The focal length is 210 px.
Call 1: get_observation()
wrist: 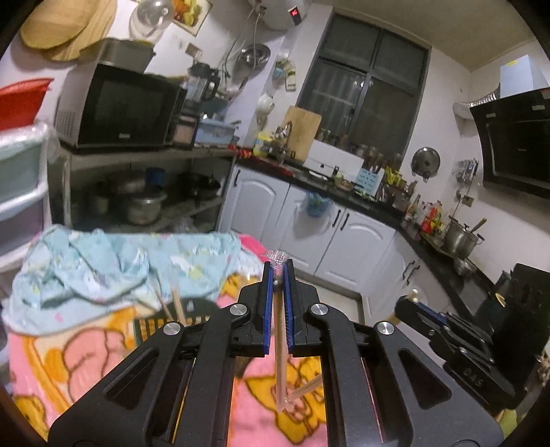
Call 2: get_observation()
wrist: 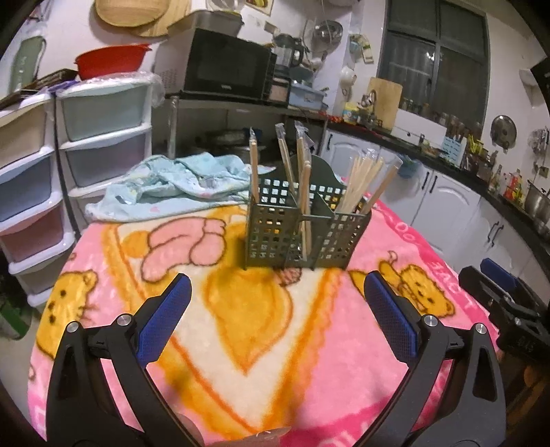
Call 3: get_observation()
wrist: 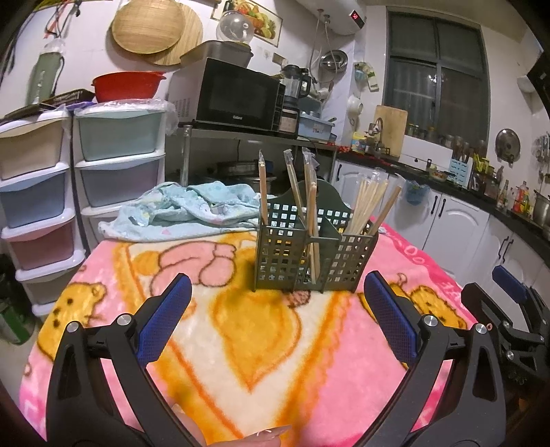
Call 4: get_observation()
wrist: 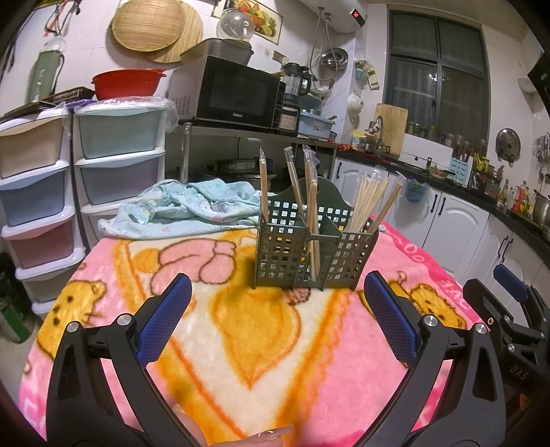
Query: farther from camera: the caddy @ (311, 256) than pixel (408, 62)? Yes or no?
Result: no
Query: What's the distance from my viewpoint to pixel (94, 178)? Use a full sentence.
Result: Seen from the camera, pixel (94, 178) lies at a depth of 0.495 m.
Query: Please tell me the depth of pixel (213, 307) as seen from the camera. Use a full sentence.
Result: In camera coordinates, pixel (213, 307) has a depth of 0.254 m.
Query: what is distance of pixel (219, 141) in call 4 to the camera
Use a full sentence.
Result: Looking through the camera, pixel (219, 141) in call 4 is about 1.158 m away.
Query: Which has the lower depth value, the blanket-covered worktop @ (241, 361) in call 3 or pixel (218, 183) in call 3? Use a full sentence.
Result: Weighing the blanket-covered worktop @ (241, 361) in call 3 against pixel (218, 183) in call 3 for camera distance, the nearer is the blanket-covered worktop @ (241, 361) in call 3.
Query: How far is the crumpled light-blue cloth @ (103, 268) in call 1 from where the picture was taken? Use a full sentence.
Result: Looking through the camera, the crumpled light-blue cloth @ (103, 268) in call 1 is about 0.340 m away.
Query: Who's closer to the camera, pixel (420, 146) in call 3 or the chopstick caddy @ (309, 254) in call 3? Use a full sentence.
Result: Of the chopstick caddy @ (309, 254) in call 3 and pixel (420, 146) in call 3, the one nearer the lens is the chopstick caddy @ (309, 254) in call 3.
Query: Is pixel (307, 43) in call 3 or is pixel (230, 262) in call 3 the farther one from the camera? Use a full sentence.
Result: Ranking pixel (307, 43) in call 3 and pixel (230, 262) in call 3 by depth, the farther comes out as pixel (307, 43) in call 3.
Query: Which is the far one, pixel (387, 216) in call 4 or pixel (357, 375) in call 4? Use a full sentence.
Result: Of pixel (387, 216) in call 4 and pixel (357, 375) in call 4, the one with the larger depth is pixel (387, 216) in call 4.
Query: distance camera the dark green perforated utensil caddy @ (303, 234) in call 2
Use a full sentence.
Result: The camera's distance to the dark green perforated utensil caddy @ (303, 234) in call 2 comes out to 0.297 m.
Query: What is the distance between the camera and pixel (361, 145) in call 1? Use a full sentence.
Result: Along the camera's viewing axis, pixel (361, 145) in call 1 is 1.763 m out.
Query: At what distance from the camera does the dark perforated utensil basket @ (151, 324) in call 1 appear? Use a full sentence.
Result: Along the camera's viewing axis, the dark perforated utensil basket @ (151, 324) in call 1 is 0.242 m out.
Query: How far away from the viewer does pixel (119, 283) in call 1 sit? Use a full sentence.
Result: The photo places pixel (119, 283) in call 1 at a depth of 0.337 m.
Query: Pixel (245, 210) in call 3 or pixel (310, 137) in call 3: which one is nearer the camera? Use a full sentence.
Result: In the comparison between pixel (245, 210) in call 3 and pixel (310, 137) in call 3, the closer to the camera is pixel (245, 210) in call 3.
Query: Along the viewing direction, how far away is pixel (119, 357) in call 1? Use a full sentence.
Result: From where the picture was taken, pixel (119, 357) in call 1 is about 0.232 m away.
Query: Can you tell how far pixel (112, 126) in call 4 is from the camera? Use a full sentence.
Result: Pixel (112, 126) in call 4 has a depth from the camera of 0.459 m.
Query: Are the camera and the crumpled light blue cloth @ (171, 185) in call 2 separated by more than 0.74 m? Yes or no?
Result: no
